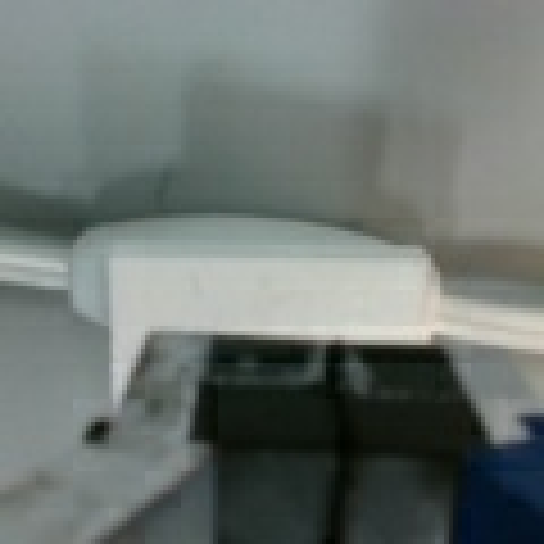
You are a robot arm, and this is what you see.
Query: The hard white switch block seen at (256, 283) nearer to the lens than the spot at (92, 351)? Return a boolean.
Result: true
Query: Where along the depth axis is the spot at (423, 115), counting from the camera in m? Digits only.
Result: 0.106
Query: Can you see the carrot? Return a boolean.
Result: false
